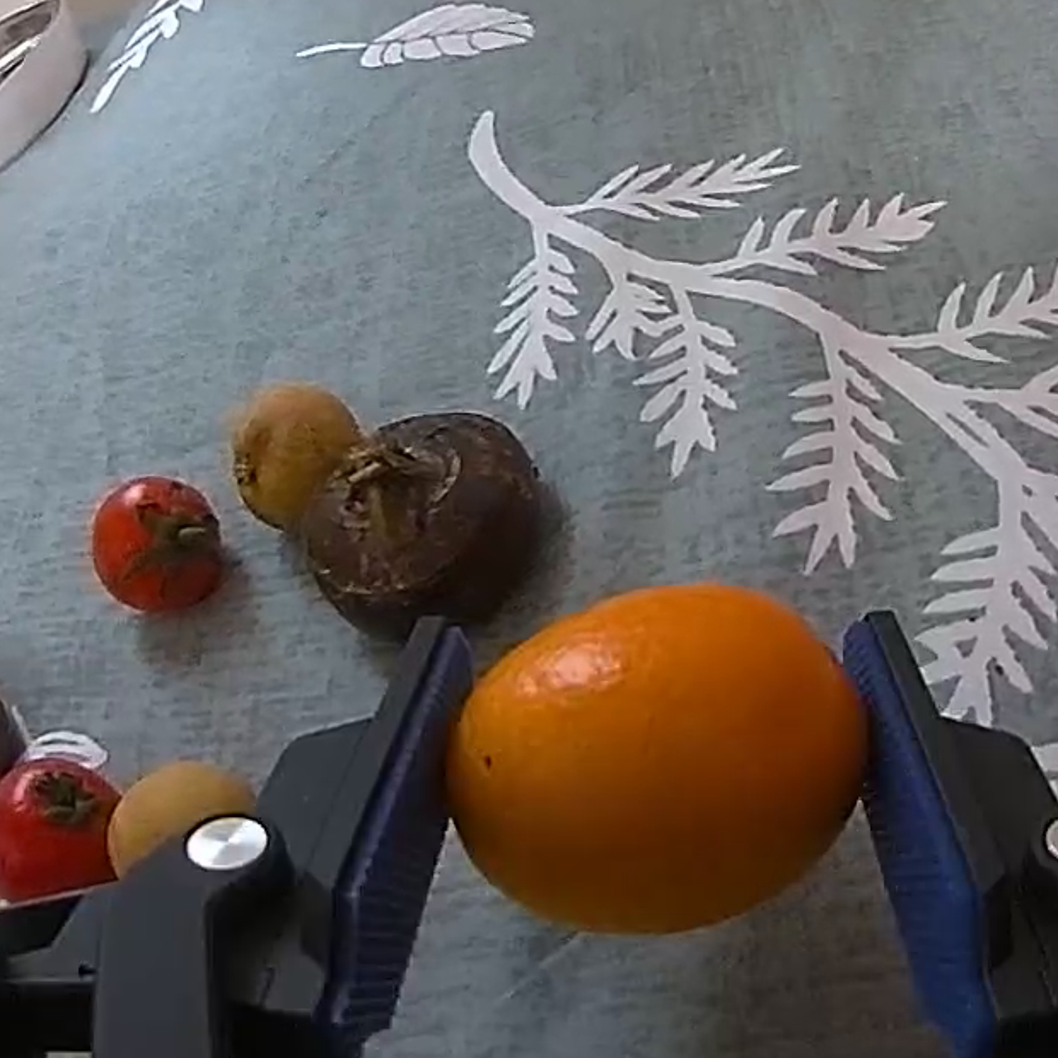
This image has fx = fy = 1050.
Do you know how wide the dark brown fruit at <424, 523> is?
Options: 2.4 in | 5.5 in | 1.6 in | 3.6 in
1.6 in
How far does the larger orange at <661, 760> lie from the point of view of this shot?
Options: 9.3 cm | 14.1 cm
9.3 cm
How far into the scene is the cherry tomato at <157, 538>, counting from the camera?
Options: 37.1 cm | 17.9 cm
17.9 cm
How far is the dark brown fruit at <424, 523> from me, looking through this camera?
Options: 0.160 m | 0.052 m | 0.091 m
0.160 m
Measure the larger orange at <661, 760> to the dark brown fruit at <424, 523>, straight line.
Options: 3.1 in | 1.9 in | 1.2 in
3.1 in
